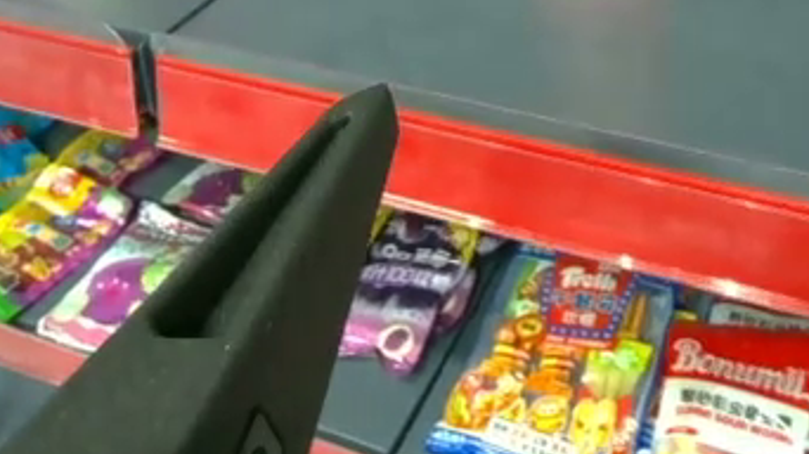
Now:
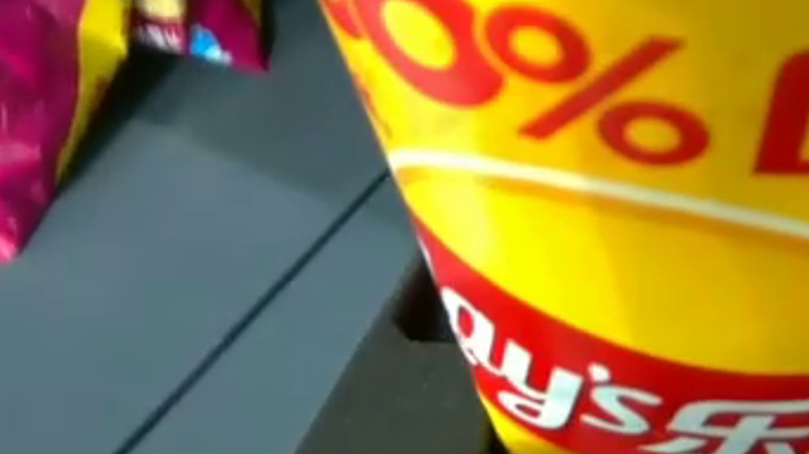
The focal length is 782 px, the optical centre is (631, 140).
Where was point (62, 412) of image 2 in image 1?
out of view
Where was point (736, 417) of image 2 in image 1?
out of view
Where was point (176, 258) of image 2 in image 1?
out of view
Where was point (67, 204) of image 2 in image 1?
out of view
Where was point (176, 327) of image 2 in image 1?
out of view
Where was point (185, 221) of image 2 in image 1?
out of view
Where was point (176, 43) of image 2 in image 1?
out of view
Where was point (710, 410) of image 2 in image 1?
out of view
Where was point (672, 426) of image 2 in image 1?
out of view
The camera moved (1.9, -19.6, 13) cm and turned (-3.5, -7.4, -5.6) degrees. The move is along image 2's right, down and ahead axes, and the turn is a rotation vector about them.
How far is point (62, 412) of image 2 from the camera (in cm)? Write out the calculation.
In image 1: out of view, so can't triangulate
Depth by eye ~ 24.6 cm
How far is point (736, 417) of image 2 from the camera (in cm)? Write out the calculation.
In image 1: out of view, so can't triangulate
Depth by eye ~ 6.0 cm
